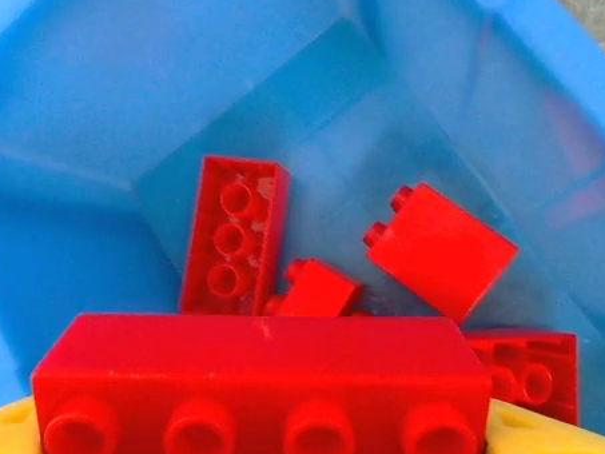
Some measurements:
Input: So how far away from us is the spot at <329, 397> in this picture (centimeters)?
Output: 6.9 centimeters.
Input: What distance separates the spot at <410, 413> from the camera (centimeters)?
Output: 7.0 centimeters.
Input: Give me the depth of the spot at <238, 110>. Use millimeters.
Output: 230 millimeters.
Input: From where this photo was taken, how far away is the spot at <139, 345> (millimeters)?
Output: 73 millimeters.
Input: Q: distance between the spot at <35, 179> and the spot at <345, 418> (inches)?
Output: 5.9 inches.
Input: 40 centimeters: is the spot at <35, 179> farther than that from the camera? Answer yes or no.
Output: No.
